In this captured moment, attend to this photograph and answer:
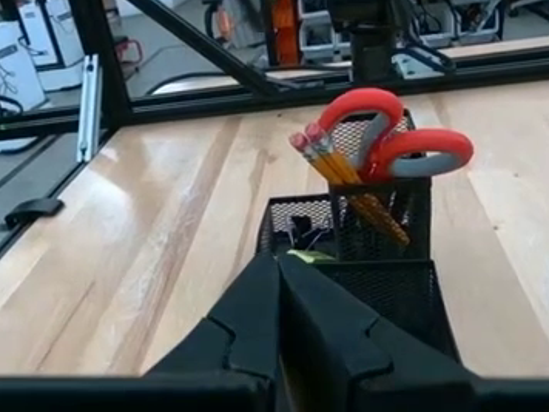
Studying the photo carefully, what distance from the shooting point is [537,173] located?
0.439 m

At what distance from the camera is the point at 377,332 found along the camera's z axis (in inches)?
2.79

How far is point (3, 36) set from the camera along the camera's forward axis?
3.247 meters

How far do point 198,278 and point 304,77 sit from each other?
0.410m

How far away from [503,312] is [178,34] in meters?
0.505

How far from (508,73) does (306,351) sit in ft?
2.071

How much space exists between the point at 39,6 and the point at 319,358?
367.9 cm

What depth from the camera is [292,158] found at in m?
0.531

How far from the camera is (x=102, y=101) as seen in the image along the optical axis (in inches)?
26.39

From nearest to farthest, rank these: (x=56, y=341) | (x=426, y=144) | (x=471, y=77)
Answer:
(x=426, y=144), (x=56, y=341), (x=471, y=77)

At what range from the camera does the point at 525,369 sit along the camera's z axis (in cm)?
27.6

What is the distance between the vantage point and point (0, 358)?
325 millimetres

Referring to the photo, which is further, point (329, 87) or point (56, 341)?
point (329, 87)

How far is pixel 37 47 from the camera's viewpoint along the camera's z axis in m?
3.451

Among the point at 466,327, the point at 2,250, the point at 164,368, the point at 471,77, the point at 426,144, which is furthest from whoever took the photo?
the point at 471,77

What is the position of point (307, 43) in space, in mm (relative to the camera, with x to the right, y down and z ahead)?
(168, -850, 2632)

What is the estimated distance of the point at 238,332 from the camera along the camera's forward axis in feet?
0.230

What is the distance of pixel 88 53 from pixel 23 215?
264 millimetres

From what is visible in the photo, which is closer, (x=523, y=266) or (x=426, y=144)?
(x=426, y=144)

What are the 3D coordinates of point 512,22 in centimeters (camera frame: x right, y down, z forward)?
(159.3, -123.9, 349.0)

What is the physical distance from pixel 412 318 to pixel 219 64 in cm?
48.3

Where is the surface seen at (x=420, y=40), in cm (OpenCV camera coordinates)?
(19.1, -21.9, 67.9)

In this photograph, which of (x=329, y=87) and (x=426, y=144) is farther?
(x=329, y=87)
